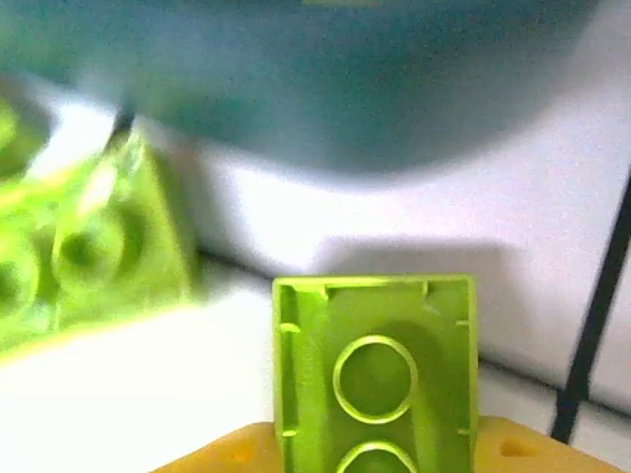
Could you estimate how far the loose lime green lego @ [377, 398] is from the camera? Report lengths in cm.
8.9
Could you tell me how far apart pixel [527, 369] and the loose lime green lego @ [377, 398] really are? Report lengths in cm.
2.9
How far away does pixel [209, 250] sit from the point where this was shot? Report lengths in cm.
11.3
